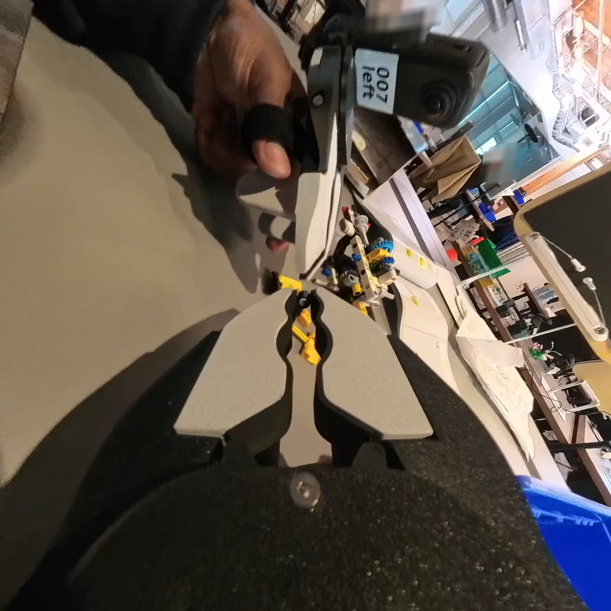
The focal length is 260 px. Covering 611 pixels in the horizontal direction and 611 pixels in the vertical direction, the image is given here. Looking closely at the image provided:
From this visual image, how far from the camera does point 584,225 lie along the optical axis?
0.464 meters

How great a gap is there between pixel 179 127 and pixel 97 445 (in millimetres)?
234

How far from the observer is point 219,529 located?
0.044 metres

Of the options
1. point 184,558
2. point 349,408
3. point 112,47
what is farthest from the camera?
point 112,47

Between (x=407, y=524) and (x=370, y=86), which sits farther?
(x=370, y=86)

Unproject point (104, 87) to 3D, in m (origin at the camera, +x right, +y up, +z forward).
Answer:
(-0.141, 0.154, 0.186)

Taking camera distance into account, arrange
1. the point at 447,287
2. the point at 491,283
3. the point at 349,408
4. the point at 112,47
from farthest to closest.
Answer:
the point at 491,283, the point at 447,287, the point at 112,47, the point at 349,408

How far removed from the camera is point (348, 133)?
192 millimetres

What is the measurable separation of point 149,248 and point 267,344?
11.2cm

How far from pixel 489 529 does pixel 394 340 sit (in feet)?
0.181

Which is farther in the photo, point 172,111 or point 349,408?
point 172,111

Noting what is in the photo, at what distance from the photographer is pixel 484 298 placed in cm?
151.6

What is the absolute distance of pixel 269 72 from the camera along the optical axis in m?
0.157

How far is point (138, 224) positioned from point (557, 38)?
7375mm

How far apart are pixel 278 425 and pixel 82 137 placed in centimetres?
20.3

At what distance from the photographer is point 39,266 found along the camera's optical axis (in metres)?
0.117

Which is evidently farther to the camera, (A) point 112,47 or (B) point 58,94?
(A) point 112,47

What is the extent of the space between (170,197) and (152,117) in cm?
7.9

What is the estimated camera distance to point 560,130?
487.4cm

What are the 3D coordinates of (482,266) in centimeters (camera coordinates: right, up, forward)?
(103.6, 22.8, 153.0)

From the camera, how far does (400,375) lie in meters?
0.080

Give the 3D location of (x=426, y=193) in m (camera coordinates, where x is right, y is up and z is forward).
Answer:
(1.648, 1.515, 3.561)

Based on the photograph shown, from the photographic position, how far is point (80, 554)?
4.4cm
